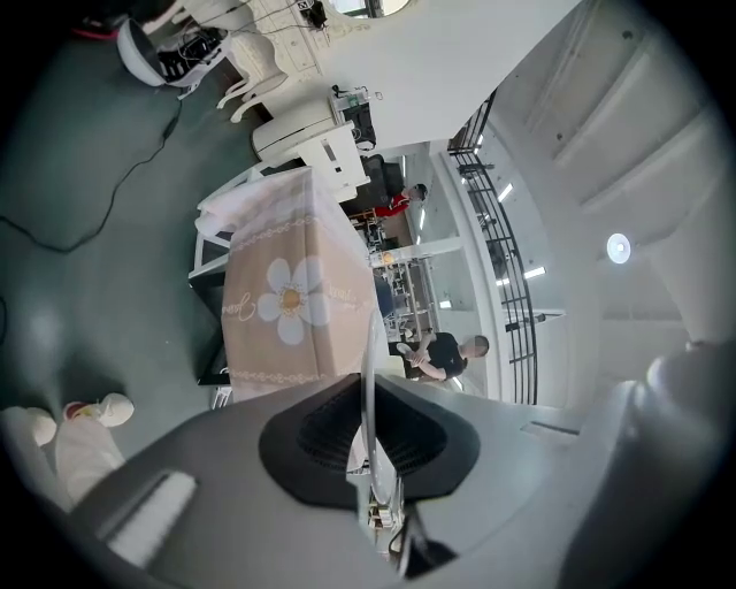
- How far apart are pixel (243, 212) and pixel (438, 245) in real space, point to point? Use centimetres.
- 325.8 centimetres
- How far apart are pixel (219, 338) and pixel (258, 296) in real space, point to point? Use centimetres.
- 61.6 centimetres
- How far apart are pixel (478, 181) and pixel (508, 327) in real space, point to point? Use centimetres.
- 330.7 centimetres
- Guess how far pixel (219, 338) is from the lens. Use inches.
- 25.9 inches
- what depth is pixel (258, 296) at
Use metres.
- 0.326 metres
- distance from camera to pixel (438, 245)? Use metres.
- 3.099 metres
